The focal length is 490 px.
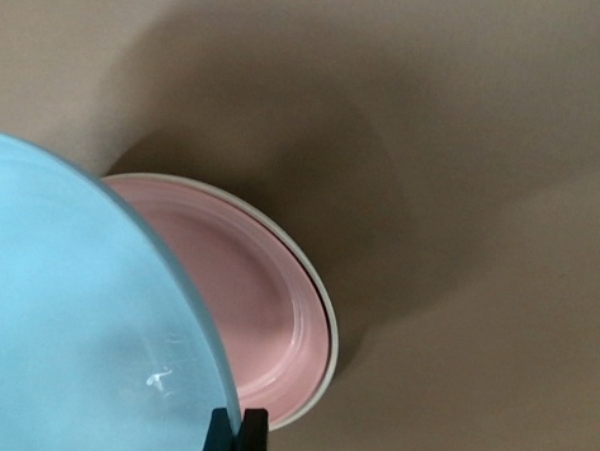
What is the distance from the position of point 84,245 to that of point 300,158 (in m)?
0.125

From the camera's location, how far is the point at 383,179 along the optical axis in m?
0.251

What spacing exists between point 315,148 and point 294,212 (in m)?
0.039

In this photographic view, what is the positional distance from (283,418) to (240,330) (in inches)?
2.47

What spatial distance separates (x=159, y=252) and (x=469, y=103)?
6.18 inches

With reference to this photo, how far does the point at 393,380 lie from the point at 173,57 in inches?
8.98

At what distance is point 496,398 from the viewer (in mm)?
299

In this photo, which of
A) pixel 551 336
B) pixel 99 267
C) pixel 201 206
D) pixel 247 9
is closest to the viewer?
pixel 99 267

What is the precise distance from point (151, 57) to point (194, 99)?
1.15 inches

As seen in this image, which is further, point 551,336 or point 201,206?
point 551,336

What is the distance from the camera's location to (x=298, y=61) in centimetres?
23.4

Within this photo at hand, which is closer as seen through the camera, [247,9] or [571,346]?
[247,9]

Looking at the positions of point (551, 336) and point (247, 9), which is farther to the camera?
point (551, 336)

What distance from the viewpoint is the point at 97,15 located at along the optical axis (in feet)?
0.798

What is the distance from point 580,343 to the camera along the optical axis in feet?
0.890

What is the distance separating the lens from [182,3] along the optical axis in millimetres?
233

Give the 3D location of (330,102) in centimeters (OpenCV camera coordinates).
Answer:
(1.4, -5.8, 23.9)

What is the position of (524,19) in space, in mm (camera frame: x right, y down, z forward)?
(91, -84, 209)

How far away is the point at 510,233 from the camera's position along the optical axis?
252 mm

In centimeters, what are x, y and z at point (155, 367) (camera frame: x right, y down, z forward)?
(-5.2, 5.1, 17.0)

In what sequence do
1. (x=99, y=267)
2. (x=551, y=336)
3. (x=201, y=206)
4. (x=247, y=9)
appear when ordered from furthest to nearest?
(x=551, y=336) > (x=201, y=206) > (x=247, y=9) > (x=99, y=267)

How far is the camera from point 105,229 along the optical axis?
157mm

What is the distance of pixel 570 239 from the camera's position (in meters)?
0.246
